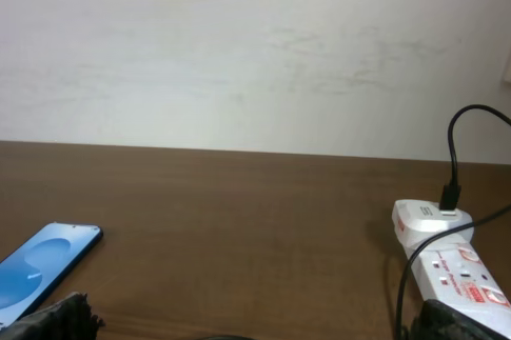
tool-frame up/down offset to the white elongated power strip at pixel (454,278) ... 13.2 centimeters down
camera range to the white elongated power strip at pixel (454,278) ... 30.9 centimeters
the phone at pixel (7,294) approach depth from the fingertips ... 17.1 centimeters
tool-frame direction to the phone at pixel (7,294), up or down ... down
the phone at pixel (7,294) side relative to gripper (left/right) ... left
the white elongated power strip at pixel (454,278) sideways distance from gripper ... 18.0 centimeters right
